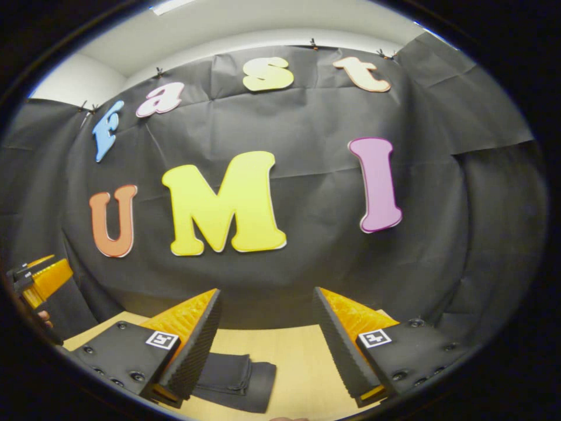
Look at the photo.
The distance from the camera to the point at column 262, row 299 comes out to 0.484 metres.
The distance from the camera to the point at column 336, row 79 comes out to 0.563 metres.
The distance from the camera to the point at column 223, row 165 comes out to 0.507 metres.
The distance from the camera to the point at column 284, row 173 comes out to 0.505 metres.
The distance from the camera to the point at column 149, row 103 comes out to 0.520 metres.
The distance from the camera to the point at column 211, row 200 comes out to 0.493 metres.
The point at column 327, row 242 lies at roughly 0.485 metres from the camera.
The direct distance between the point at column 211, row 200 and the point at column 284, row 173 works out to 0.217 metres.
